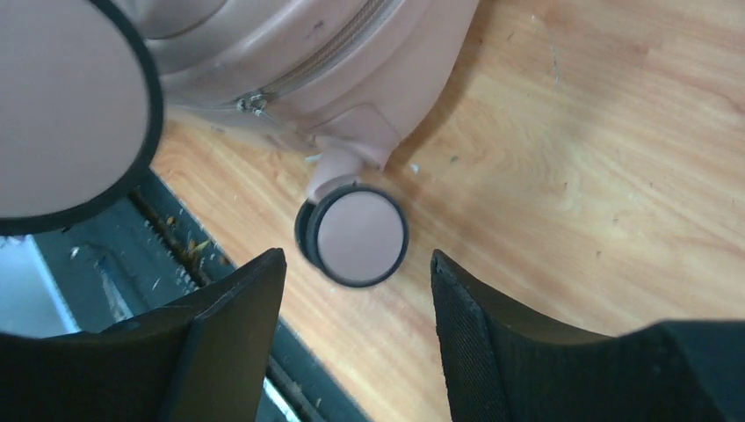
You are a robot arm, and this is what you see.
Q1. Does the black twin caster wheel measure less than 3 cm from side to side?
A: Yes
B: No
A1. B

